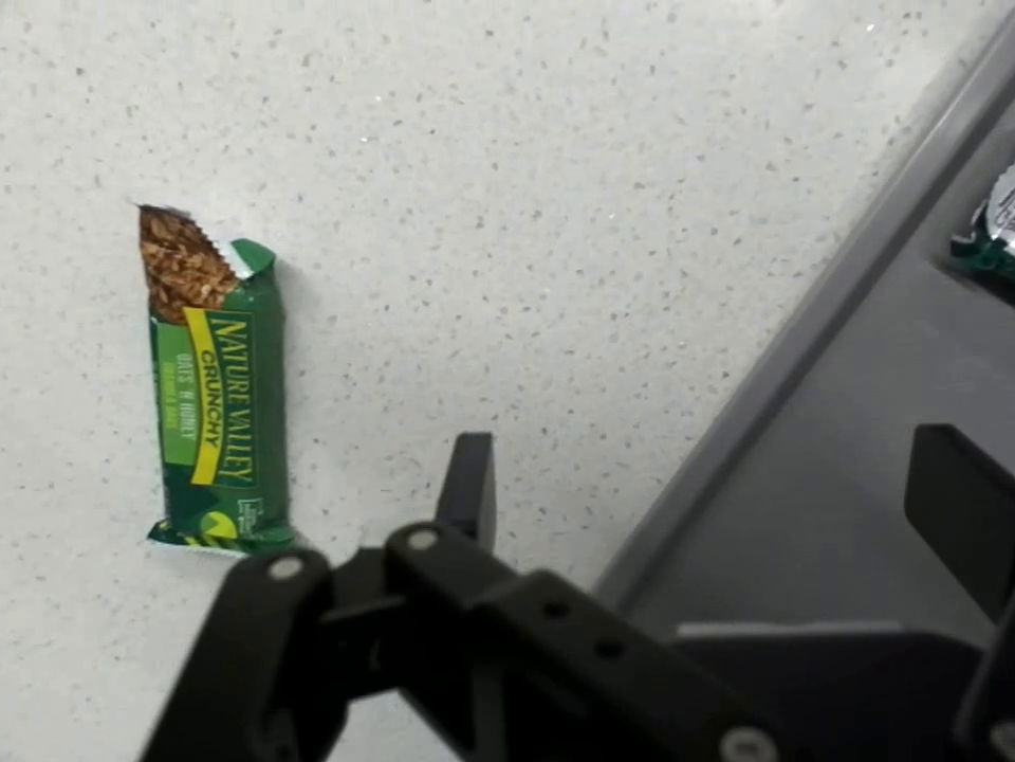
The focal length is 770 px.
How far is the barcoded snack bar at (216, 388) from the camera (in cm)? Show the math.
True size ≈ 11.5 cm
Opposite edges: (212, 239), (221, 549)
Apparent size = √((221 - 212)² + (549 - 239)²) = 310 px
Distance = focal length × true size / apparent size = 770 × 11.5 / 310 = 28.6 cm
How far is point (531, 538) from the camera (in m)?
0.301
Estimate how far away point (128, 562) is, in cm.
32.0
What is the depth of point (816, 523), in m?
0.285
